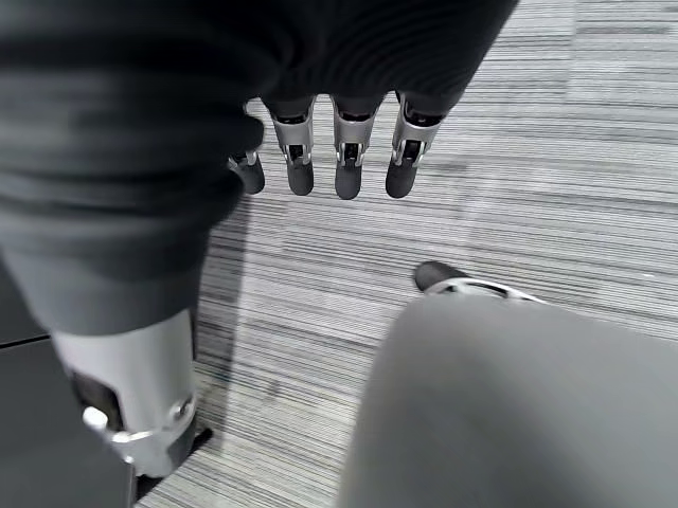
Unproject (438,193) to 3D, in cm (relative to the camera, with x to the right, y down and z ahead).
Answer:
(20.7, -14.1, 60.4)

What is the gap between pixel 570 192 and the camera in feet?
1.793

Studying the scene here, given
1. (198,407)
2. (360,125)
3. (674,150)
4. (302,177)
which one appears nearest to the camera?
(360,125)

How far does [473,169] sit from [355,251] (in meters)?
0.252

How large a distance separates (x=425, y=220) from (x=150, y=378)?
1.956 feet

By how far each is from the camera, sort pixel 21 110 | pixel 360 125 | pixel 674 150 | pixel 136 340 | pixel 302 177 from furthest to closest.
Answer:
1. pixel 674 150
2. pixel 302 177
3. pixel 360 125
4. pixel 136 340
5. pixel 21 110

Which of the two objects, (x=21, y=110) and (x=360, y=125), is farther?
(x=360, y=125)

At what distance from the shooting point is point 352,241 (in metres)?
0.649

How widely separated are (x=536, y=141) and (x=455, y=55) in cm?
60.5

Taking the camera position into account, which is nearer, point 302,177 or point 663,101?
point 302,177

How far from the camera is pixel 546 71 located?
550 millimetres

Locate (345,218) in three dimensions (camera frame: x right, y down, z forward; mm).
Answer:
(44, -103, 653)

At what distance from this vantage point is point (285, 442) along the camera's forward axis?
69.9 centimetres

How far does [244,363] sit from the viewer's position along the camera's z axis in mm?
731

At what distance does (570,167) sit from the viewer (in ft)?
1.790

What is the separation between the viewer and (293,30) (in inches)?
2.38

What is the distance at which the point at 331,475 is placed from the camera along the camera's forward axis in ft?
2.197

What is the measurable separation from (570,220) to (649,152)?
150 millimetres

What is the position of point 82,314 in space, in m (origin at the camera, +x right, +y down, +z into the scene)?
(-0.040, 0.007, 0.056)

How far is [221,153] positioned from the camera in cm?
6.2

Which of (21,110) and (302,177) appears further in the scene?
(302,177)

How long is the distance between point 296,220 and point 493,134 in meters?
0.389

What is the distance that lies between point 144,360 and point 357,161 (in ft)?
0.455
